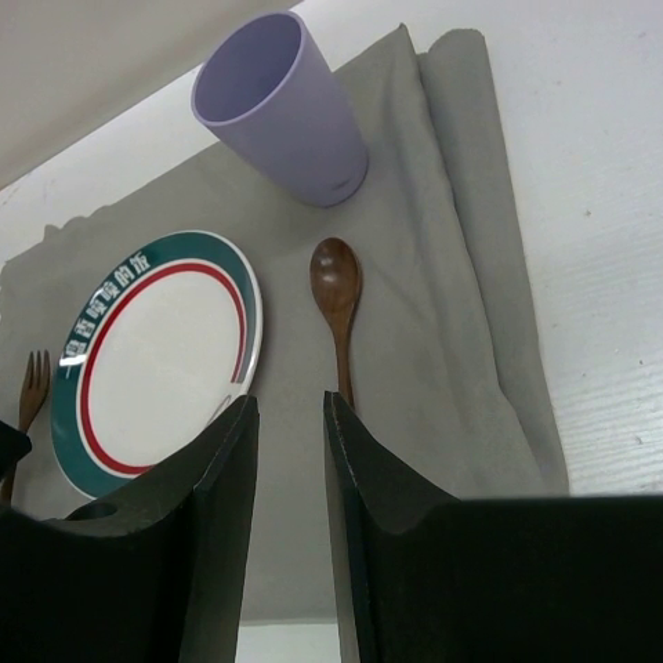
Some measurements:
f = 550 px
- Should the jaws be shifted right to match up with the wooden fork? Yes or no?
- No.
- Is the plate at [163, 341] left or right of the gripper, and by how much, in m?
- Left by 0.100 metres.
